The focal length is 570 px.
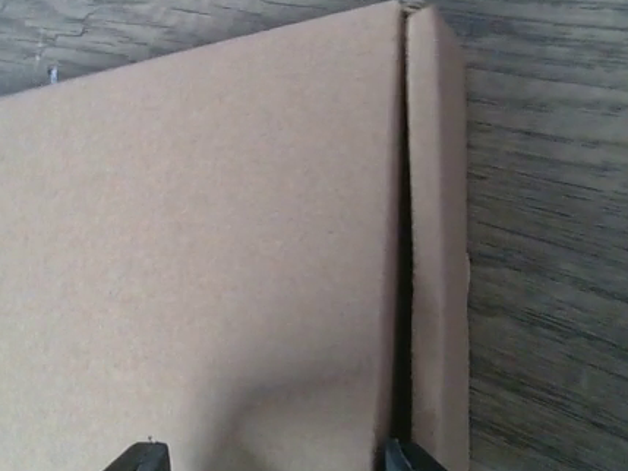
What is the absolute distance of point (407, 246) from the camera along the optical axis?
0.316 feet

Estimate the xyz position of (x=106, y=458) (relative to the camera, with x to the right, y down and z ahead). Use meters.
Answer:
(-0.041, 0.044, 0.107)

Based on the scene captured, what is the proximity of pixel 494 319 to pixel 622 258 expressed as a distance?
0.03 metres

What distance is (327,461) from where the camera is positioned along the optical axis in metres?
0.09

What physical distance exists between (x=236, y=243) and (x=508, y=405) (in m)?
0.07

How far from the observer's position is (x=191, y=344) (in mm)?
103

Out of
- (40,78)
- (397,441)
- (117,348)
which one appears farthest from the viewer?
(40,78)

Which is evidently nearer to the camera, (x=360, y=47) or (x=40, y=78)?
(x=360, y=47)

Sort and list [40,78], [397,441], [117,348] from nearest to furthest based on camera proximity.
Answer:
[397,441] → [117,348] → [40,78]

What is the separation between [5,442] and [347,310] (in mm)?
88

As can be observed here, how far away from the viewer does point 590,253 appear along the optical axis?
11.5cm

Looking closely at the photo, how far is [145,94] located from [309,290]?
0.191 ft

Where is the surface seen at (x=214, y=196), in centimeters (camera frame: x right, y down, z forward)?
(-1.9, -0.7, 10.7)

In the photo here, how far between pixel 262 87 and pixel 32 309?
0.237 feet

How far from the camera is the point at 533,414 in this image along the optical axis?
11.8cm

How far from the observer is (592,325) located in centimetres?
11.5

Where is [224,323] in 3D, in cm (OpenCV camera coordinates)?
(-1.6, 1.6, 10.1)

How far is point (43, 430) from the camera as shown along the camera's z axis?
117mm

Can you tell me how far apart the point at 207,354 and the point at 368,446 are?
3.3 centimetres

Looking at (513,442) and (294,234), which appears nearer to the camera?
(294,234)

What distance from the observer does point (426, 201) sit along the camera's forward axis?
0.10 metres

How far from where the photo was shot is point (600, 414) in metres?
0.11

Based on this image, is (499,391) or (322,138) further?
(499,391)
